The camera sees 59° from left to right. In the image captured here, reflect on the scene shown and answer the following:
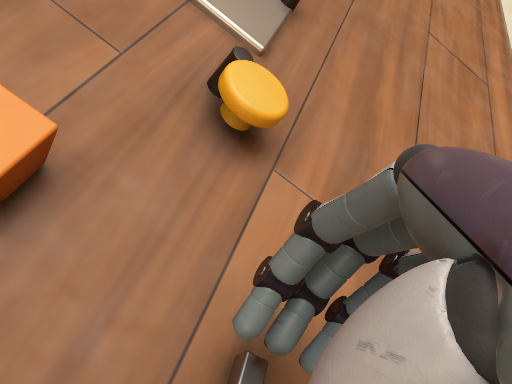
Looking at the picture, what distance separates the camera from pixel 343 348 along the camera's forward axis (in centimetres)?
8.9

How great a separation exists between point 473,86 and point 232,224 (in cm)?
50.8

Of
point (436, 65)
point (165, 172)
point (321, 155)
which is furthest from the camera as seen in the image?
point (436, 65)

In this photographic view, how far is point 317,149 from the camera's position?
34.4cm

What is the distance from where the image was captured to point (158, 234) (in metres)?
0.230

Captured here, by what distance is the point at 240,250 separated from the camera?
0.830ft

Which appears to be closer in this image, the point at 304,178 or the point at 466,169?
the point at 466,169

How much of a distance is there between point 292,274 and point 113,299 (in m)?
0.082

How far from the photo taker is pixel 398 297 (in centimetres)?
8.3

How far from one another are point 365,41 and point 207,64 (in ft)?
0.811

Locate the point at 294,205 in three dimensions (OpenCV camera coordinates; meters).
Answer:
(0.025, 0.009, 0.297)

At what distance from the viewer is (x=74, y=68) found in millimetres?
256

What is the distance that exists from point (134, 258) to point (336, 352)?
0.146 m

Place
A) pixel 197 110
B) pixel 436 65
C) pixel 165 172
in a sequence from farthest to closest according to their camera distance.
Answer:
pixel 436 65, pixel 197 110, pixel 165 172

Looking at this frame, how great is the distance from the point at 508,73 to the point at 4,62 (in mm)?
775

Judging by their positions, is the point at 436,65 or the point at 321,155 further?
the point at 436,65

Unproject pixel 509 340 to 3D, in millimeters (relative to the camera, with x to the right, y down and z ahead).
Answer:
(38, 22, 67)

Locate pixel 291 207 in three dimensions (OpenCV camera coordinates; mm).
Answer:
(23, 10, 294)

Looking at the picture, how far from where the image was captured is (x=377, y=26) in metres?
0.543

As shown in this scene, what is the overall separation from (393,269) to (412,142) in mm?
284

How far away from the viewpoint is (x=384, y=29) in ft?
1.807

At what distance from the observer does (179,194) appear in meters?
0.250

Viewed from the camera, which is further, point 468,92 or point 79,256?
point 468,92
